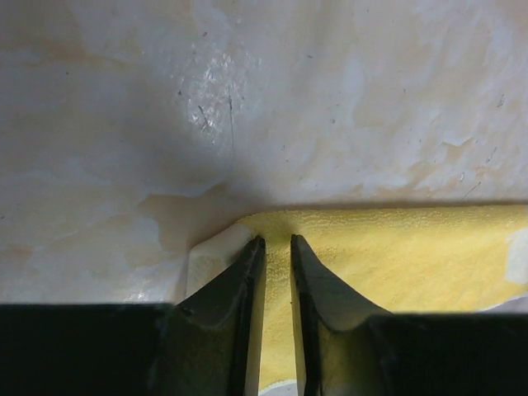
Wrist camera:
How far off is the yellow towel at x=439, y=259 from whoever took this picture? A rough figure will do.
approx. 24 cm
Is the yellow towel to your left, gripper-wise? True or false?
false
